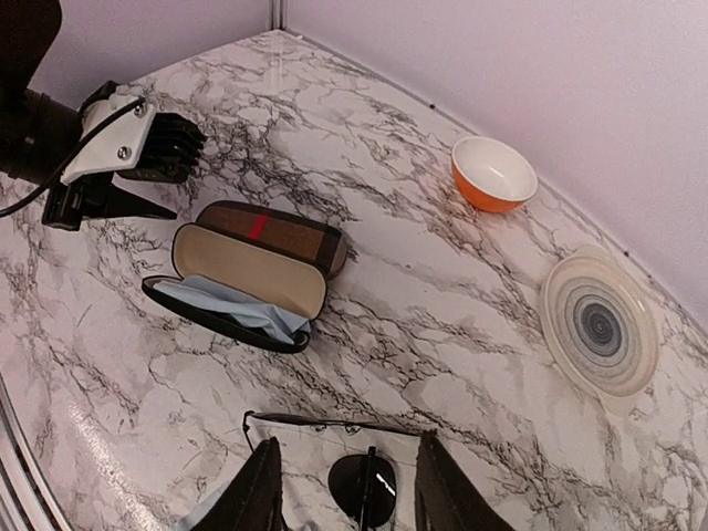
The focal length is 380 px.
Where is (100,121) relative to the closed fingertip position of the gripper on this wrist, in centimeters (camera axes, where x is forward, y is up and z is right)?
(9.9, 14.0, -15.4)

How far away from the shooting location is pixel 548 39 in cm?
41.7

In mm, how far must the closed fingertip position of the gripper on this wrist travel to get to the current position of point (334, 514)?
224

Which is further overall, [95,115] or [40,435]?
[40,435]

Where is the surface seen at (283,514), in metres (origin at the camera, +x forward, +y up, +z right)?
(0.256, -0.200, -0.049)

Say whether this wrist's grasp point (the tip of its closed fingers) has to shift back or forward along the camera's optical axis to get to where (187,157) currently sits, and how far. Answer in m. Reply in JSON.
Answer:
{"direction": "forward", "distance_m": 0.093}

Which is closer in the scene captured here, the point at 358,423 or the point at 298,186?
the point at 358,423

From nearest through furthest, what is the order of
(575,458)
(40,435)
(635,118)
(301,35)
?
1. (40,435)
2. (575,458)
3. (635,118)
4. (301,35)

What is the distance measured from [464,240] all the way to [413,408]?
212mm

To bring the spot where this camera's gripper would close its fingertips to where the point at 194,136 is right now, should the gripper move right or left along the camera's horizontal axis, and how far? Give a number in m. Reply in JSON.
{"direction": "left", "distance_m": 0.083}

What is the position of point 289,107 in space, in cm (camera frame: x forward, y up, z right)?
(55.0, 23.8, -8.6)

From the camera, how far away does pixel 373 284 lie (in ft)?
1.275

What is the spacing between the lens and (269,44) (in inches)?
26.75

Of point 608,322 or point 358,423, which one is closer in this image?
point 358,423

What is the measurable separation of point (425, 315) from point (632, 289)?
0.984 ft

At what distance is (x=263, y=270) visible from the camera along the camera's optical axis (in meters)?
0.344

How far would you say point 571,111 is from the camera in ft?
1.492

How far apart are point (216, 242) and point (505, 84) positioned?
0.477 m

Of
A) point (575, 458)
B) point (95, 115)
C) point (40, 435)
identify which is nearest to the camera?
point (95, 115)

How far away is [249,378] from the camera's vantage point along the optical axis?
31.8cm

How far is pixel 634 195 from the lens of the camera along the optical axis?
0.442 m

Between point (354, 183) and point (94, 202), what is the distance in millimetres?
319

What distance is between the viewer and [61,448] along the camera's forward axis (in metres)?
0.250

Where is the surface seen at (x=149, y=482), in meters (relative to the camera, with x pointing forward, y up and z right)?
(0.252, -0.182, -0.162)

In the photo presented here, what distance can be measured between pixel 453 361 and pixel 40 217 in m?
0.525

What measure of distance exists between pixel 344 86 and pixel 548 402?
1.827 feet

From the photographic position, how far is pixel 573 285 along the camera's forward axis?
1.334 feet
